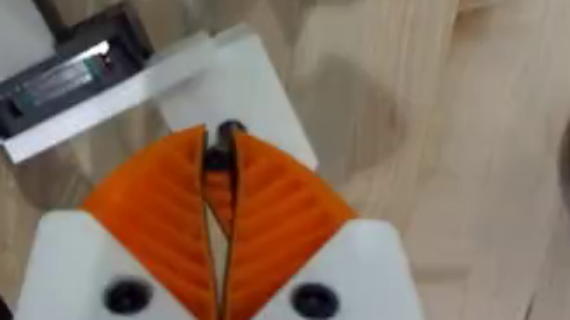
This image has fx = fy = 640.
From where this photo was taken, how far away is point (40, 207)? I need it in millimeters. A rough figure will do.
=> 399
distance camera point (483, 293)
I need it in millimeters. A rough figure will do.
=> 444
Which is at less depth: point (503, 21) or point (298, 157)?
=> point (298, 157)
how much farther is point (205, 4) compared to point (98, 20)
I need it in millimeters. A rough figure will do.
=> 178
